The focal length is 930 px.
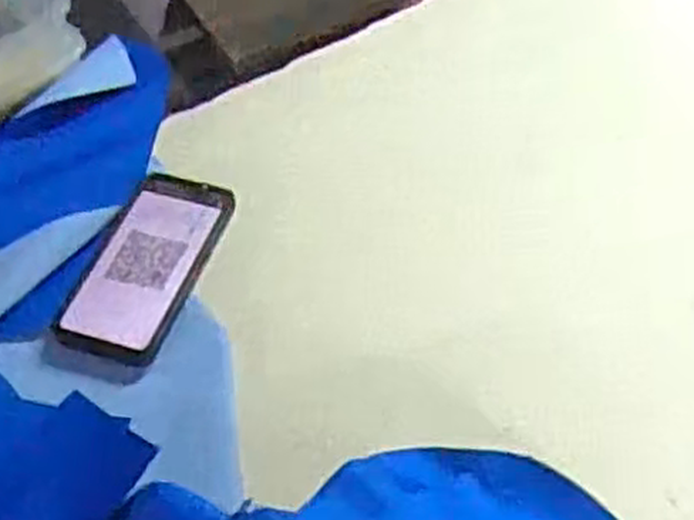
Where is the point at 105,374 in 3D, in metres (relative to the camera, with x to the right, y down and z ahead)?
(-0.169, 0.080, 0.645)

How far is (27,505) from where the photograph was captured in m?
0.587

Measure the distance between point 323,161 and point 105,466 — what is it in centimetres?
30.6

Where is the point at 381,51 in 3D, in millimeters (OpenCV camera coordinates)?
(31, -185, 829)

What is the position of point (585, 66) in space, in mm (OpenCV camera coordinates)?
(211, -172, 833)

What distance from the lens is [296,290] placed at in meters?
0.690

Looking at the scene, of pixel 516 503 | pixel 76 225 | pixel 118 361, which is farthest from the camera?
pixel 76 225

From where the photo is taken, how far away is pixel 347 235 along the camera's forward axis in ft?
2.376

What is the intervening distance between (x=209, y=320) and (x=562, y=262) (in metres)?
0.267

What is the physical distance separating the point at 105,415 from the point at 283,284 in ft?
0.526

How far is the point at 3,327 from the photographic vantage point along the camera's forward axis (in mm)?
679

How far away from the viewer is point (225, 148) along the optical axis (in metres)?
0.772

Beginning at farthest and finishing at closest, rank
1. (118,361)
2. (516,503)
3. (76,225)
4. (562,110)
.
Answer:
(562,110) > (76,225) > (118,361) > (516,503)

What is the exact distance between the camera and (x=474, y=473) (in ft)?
1.689

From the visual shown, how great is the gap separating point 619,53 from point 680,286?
0.823 feet

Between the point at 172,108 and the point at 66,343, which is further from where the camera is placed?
the point at 172,108

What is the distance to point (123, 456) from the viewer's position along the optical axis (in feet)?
1.958

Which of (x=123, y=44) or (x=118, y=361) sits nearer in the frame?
(x=118, y=361)

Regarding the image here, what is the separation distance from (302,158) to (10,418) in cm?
30.5

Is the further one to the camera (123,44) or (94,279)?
(123,44)

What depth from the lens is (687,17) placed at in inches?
33.44

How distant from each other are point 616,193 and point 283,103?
0.284 metres

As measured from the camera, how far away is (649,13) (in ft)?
2.801
